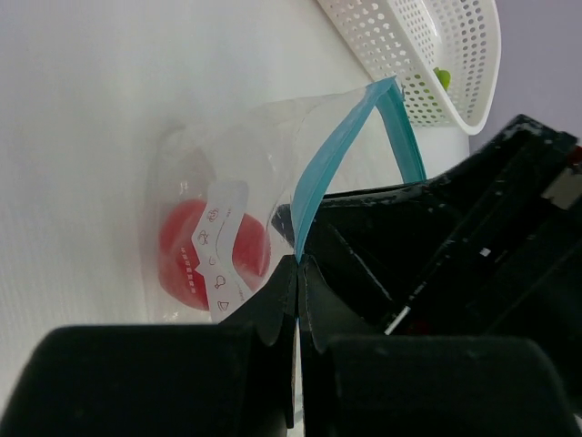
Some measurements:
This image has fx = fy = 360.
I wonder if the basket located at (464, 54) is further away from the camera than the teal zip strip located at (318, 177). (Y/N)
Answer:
Y.
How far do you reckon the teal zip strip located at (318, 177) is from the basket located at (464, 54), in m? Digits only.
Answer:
0.525
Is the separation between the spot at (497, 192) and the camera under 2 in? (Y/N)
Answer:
N.
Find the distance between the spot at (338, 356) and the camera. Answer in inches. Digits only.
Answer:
1.3
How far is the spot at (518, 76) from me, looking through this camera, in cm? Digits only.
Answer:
61.4
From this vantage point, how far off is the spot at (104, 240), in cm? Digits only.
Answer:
23.8
